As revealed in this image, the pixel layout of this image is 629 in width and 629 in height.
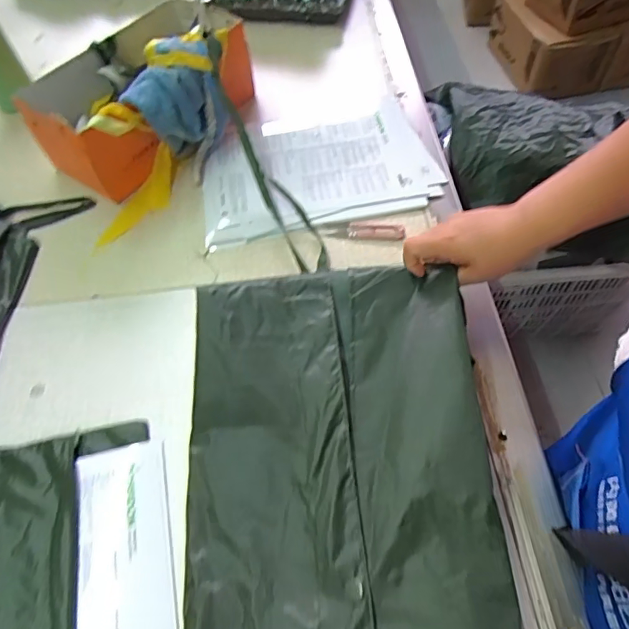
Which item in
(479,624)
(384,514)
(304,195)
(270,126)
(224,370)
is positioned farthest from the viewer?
(270,126)

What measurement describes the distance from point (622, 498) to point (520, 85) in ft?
8.758

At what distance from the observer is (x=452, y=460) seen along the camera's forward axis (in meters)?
0.372

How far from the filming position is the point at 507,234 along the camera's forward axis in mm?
450

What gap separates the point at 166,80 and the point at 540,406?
125.6cm

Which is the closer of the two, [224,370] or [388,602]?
[388,602]

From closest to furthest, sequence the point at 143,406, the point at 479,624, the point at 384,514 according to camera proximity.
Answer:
the point at 479,624 → the point at 384,514 → the point at 143,406

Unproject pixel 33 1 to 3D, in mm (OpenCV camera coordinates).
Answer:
(-607, -676, 1039)

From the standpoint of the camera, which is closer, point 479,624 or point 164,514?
point 479,624

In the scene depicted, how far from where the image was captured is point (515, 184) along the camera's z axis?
38.98 inches

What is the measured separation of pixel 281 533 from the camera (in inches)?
14.35

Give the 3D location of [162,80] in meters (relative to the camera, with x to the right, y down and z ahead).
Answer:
(-0.189, -0.291, 0.597)

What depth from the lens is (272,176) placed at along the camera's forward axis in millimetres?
640

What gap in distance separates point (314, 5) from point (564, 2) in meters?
1.903

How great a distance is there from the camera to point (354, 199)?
0.637 meters

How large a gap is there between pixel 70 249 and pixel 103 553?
38.4 centimetres

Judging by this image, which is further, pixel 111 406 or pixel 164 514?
pixel 111 406

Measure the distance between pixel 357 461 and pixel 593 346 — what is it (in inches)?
50.78

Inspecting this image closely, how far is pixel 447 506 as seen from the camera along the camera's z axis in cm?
35.7

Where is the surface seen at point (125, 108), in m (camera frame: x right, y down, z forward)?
(-0.228, -0.249, 0.581)

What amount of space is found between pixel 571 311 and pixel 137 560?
128.3cm

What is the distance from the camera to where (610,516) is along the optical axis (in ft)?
1.052

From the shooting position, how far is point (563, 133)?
1.048m
